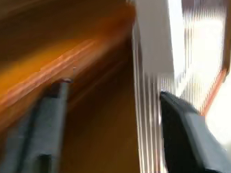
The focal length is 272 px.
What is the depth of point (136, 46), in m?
0.16
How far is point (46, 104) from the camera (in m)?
0.09
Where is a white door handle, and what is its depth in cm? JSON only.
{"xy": [156, 23], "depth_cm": 13.4}
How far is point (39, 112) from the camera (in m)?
0.08
